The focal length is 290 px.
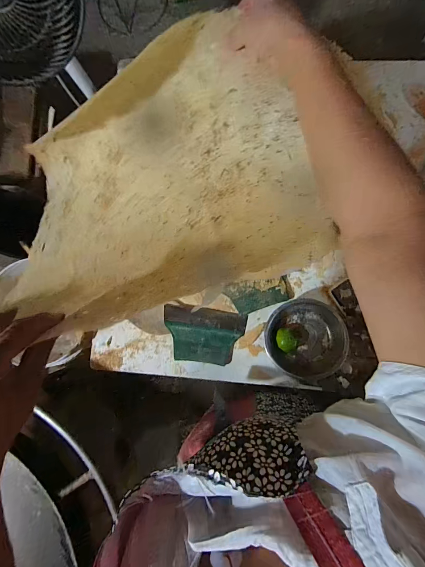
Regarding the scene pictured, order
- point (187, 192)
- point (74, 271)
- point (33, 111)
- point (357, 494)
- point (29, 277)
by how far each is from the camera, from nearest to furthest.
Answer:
point (357, 494)
point (187, 192)
point (74, 271)
point (29, 277)
point (33, 111)

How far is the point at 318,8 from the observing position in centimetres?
149.9

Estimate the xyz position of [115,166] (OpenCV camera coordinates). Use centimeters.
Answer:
(-18.3, -22.1, 53.8)

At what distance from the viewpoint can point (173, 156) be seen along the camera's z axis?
46.4 centimetres

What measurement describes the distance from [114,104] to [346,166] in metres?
0.36

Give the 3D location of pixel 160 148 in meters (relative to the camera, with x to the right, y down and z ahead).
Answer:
(-0.087, -0.224, 0.474)

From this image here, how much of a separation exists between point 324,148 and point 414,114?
57.1 cm

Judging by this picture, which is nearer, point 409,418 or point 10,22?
point 409,418

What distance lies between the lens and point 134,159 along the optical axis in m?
0.51

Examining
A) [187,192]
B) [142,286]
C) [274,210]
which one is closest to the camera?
[142,286]

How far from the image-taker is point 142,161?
49.8 centimetres

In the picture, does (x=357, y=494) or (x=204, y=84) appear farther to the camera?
(x=204, y=84)

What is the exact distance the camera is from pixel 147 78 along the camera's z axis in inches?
16.23

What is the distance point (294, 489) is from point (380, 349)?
0.447 feet

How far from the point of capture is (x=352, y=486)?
18.7 cm

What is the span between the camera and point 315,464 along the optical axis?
22.4 centimetres

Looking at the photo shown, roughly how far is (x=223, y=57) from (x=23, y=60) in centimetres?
40.2

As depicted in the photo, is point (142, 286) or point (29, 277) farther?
point (29, 277)

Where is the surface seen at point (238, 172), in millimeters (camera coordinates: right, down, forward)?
(37, -163, 416)

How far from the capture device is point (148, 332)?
0.69 meters

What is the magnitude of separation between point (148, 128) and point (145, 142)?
2.2 cm

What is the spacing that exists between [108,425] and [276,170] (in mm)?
947

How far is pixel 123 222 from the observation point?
52.4 centimetres
